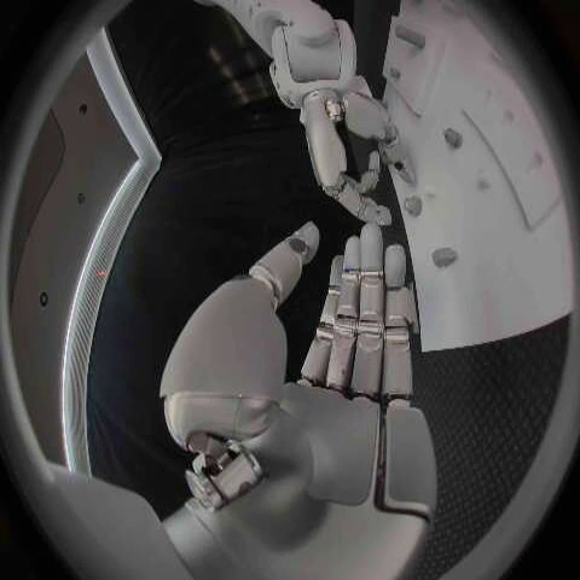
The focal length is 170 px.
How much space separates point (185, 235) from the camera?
2.689ft

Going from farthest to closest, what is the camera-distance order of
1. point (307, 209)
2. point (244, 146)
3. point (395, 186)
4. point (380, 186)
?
point (244, 146), point (307, 209), point (380, 186), point (395, 186)

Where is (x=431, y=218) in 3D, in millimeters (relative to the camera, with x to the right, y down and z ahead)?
(179, -74, 160)

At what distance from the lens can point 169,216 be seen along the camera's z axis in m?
0.899

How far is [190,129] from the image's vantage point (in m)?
1.016

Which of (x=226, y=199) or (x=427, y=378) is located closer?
(x=427, y=378)

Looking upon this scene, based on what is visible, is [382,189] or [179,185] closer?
[382,189]

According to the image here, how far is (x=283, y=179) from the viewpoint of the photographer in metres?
0.897

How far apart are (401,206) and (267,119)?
4.547 ft

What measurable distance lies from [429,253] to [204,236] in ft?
3.097

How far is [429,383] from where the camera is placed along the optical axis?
0.519ft

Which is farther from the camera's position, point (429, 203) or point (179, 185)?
point (179, 185)

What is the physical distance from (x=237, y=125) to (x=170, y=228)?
906mm

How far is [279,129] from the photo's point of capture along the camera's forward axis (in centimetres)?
108.7

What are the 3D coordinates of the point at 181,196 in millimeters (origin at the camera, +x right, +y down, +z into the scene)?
(-810, -542, 960)

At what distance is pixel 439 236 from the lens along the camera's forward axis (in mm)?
150

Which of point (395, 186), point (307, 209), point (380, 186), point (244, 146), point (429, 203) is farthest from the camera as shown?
point (244, 146)

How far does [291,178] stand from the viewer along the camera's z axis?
0.894 m

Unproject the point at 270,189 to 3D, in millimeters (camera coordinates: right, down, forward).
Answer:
(-134, -467, 883)

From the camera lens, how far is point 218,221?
33.15 inches

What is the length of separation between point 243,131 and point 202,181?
1.709 ft

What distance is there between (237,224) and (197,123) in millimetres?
1035

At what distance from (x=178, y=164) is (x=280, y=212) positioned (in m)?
1.166
